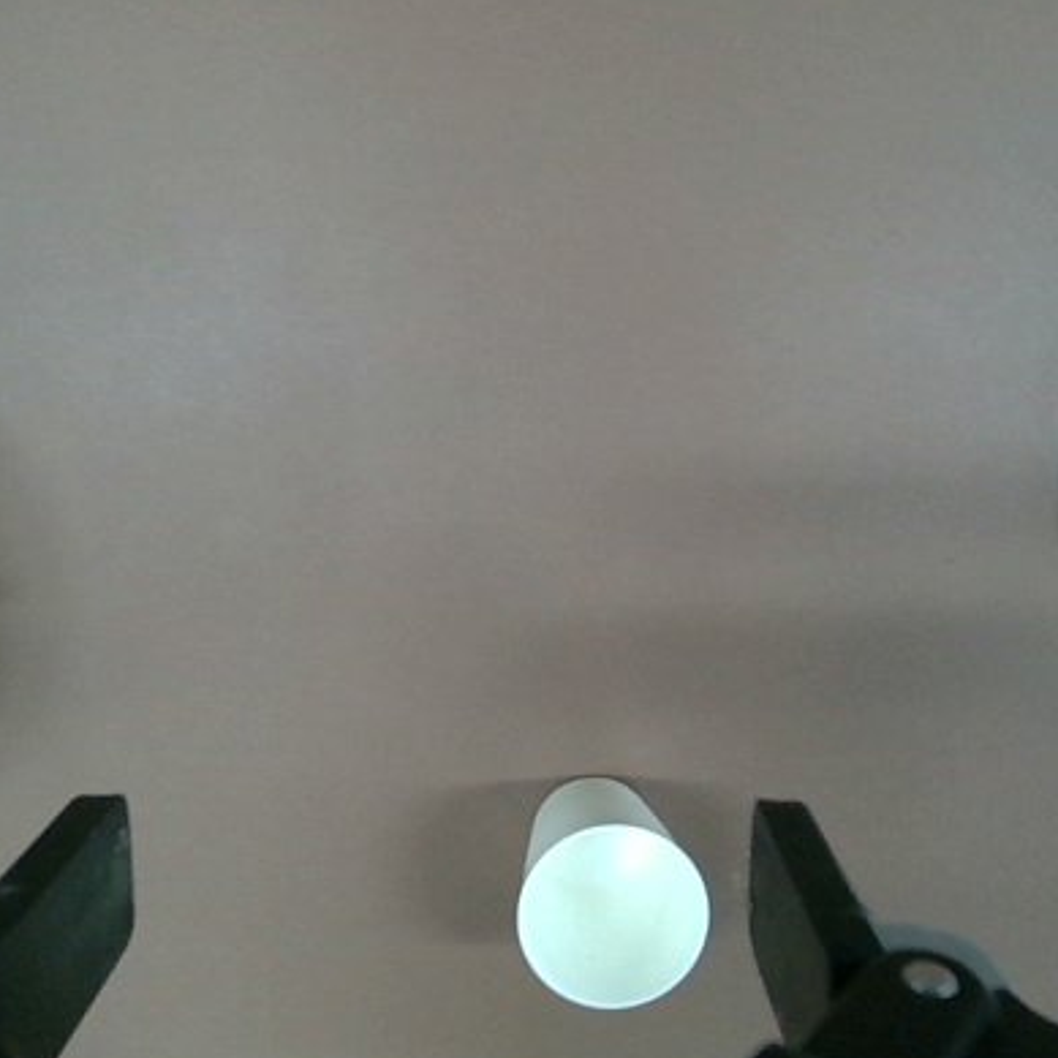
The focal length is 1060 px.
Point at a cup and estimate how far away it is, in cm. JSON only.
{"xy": [616, 901], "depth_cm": 41.4}
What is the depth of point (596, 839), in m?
0.417
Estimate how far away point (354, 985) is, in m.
0.506
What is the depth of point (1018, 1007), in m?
0.112
